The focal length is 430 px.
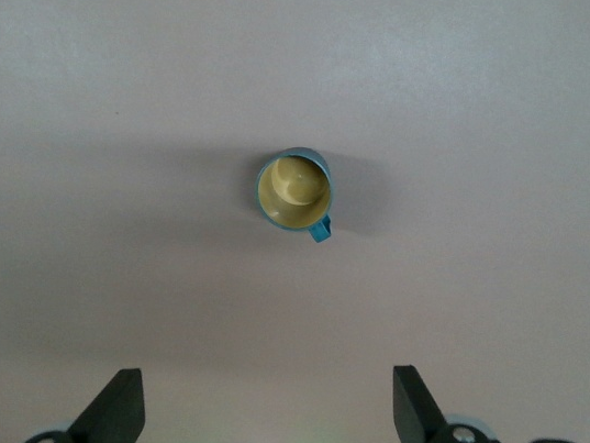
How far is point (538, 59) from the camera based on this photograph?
48.1 centimetres

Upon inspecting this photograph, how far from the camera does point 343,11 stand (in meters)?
0.484

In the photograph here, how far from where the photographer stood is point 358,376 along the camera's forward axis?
61.2 centimetres

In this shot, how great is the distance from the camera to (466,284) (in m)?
0.562

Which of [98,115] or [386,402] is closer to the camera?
[98,115]

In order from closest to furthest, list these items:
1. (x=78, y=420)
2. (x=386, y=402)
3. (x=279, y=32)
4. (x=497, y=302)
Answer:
1. (x=78, y=420)
2. (x=279, y=32)
3. (x=497, y=302)
4. (x=386, y=402)

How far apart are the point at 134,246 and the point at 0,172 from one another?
0.204 metres

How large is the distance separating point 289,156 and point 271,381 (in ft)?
1.101

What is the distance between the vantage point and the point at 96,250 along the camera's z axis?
1.934 ft

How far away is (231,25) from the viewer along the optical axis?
49.8 centimetres

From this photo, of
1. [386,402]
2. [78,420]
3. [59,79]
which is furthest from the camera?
[386,402]

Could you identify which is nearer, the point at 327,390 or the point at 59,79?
the point at 59,79

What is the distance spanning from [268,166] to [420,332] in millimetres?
310

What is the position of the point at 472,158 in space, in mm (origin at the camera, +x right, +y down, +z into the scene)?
(218, -77, 517)

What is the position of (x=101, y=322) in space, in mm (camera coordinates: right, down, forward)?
(-282, 148, 621)

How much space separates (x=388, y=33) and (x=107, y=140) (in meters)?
0.372

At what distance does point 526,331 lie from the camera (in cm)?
57.3

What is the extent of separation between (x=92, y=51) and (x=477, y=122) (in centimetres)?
47.5

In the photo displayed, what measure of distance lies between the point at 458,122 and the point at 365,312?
0.902 ft

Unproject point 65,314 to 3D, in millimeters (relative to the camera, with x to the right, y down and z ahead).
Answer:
(-337, 137, 622)

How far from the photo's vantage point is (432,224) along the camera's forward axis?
1.784ft

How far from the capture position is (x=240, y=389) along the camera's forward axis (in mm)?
634

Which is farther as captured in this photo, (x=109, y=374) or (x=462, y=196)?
(x=109, y=374)
